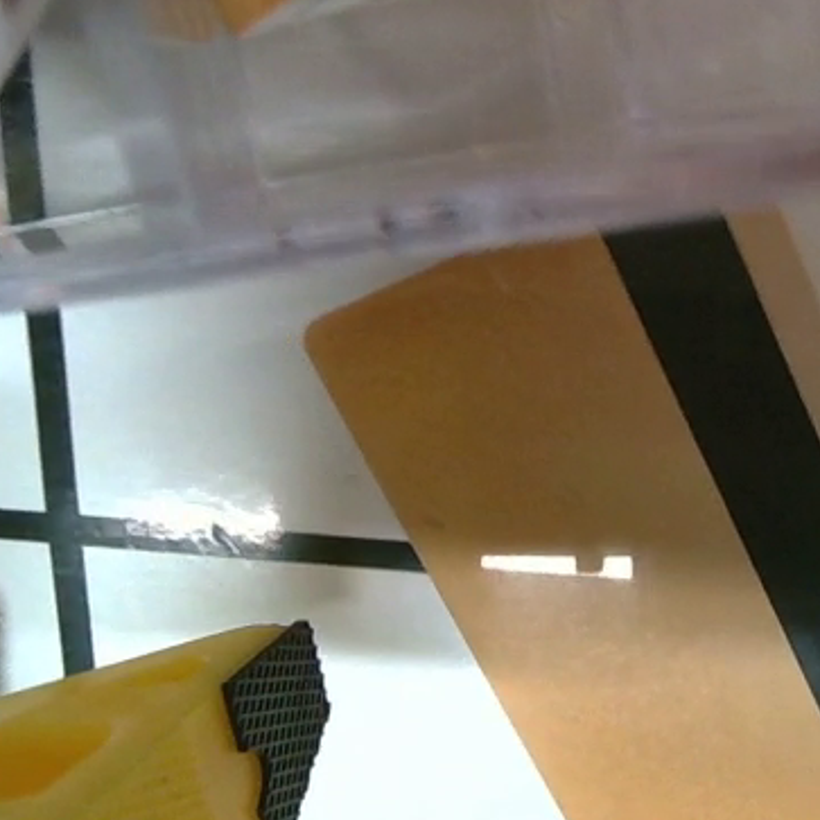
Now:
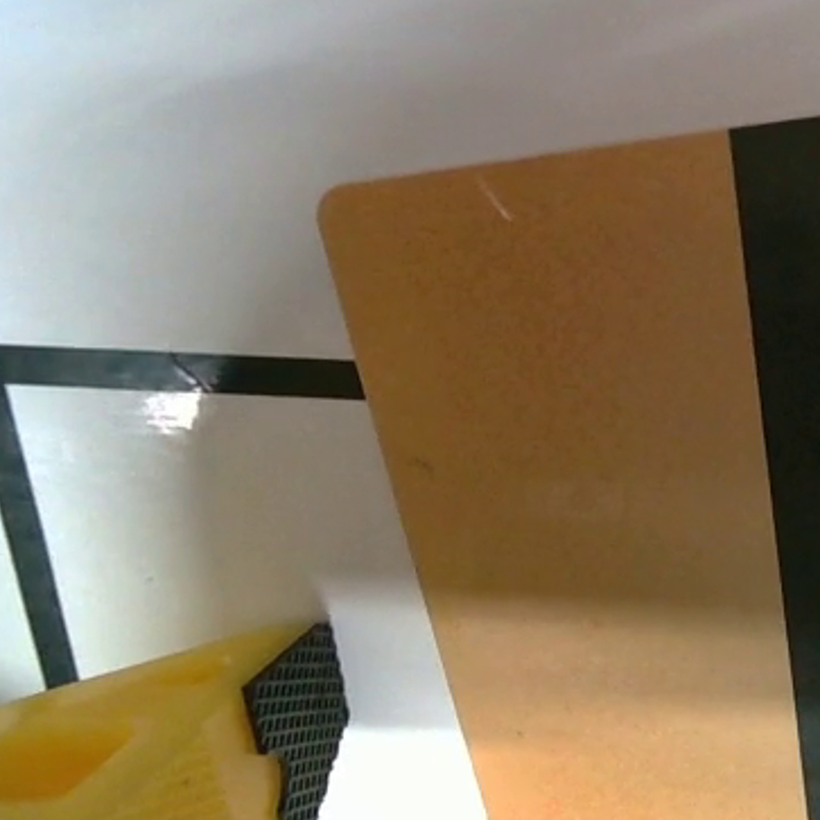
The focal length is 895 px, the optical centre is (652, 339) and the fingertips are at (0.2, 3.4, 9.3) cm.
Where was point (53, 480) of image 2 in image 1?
[109, 621]
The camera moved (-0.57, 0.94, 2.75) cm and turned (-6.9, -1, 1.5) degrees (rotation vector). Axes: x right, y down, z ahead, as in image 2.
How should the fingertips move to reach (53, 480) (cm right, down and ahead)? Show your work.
Match in image 1: (109, 621)
Lens distortion: small
Corrected for the turn = (109, 621) rotated by (6.9, 1, -1.5) degrees = (152, 517)
Parallax in x = 152 - 53 = 99 px
Pixels from centre = 152 - 652 = -500 px
Depth = (focal length * move right - pixels from centre * move ahead) / parallax = (895 * (-0.57) - (-500) * 2.75) / 99 = (-510.15 - (-1375)) / 99 = 864.85 / 99 = 8.7 cm
Right of the camera = (x - centre x) * depth / focal length = (53 - 652) * 8.7 / 895 = -5.8 cm
Down from the camera = (y - centre y) * depth / focal length = (480 - 339) * 8.7 / 895 = 1.4 cm
Offset = (right, down, depth) - fingertips = (-5.8, 1.4, 8.7) - (0.2, 3.4, 9.3) = (-6.0, -2.0, -0.6) cm
Between the fingers? no
